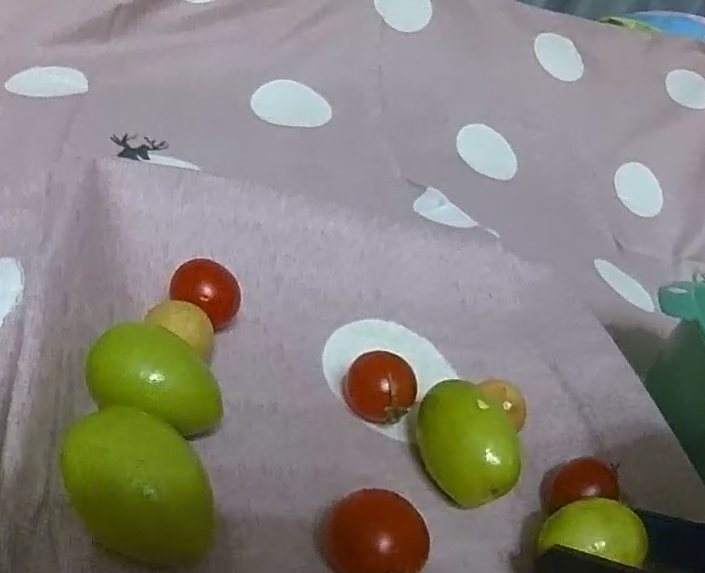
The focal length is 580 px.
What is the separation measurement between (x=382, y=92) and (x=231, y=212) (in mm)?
308

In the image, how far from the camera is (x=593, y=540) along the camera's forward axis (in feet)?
0.566

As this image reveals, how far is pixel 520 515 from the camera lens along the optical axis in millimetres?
207

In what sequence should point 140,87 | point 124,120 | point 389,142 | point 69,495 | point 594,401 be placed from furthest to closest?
point 389,142, point 140,87, point 124,120, point 594,401, point 69,495

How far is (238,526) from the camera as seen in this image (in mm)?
160

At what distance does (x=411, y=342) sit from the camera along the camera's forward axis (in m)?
0.274

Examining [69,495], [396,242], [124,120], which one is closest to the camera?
[69,495]

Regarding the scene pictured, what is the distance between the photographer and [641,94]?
0.643 meters

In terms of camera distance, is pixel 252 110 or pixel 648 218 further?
pixel 648 218

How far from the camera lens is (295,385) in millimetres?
225

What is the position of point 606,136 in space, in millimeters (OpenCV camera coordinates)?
(292, -190, 619)

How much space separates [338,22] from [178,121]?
215 millimetres

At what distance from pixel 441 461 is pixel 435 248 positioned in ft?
0.484

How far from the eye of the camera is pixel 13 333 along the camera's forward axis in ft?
0.495

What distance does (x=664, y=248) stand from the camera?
0.585m

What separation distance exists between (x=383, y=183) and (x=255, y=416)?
262mm

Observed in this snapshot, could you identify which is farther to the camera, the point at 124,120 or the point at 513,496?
the point at 124,120

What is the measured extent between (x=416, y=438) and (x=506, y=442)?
0.042 m

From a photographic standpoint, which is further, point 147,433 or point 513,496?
point 513,496

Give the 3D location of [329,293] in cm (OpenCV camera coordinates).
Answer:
(-1.1, 0.3, 27.6)

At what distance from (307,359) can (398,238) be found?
0.099 metres

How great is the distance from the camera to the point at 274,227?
28.0 cm

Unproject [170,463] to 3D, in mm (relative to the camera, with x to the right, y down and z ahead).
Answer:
(-47, 44, 138)
